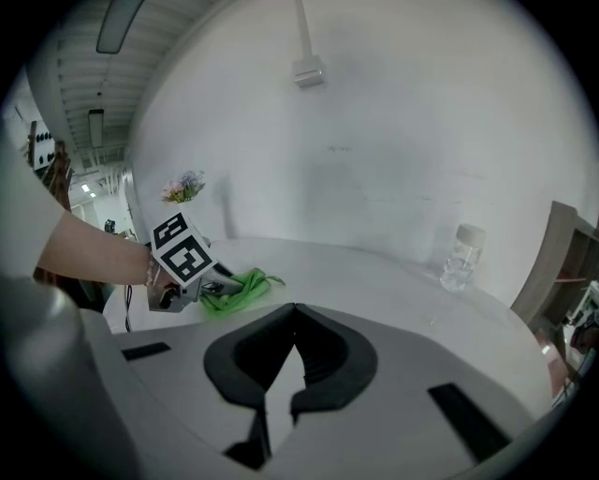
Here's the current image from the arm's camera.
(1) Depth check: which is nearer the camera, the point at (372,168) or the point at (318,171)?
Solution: The point at (372,168)
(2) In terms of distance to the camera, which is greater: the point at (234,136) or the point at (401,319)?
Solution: The point at (234,136)
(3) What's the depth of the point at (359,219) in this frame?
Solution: Around 42.0 cm
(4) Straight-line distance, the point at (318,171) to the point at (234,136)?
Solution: Around 39.6 cm
